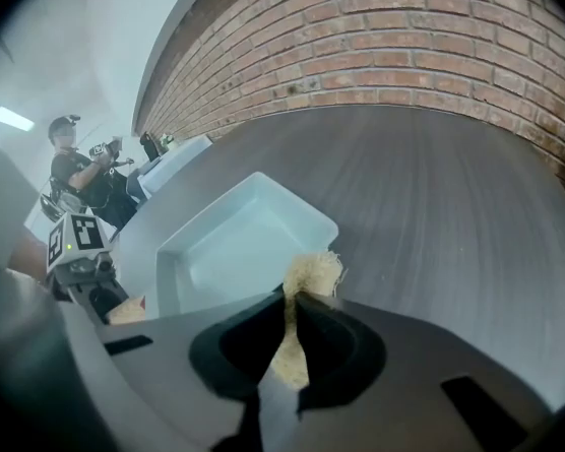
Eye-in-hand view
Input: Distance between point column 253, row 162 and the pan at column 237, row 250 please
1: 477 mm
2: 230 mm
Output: 2
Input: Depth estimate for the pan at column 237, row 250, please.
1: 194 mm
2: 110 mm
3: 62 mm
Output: 1
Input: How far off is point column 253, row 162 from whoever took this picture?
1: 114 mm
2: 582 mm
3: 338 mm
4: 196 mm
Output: 3
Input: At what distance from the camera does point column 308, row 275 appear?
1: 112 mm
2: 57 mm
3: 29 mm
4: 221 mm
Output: 1
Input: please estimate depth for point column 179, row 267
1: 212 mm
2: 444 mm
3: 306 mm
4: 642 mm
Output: 1
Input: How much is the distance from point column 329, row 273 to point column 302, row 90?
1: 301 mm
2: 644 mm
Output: 2
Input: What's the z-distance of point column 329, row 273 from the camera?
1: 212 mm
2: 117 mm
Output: 2
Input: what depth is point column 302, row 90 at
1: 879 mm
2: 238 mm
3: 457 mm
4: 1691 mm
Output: 3
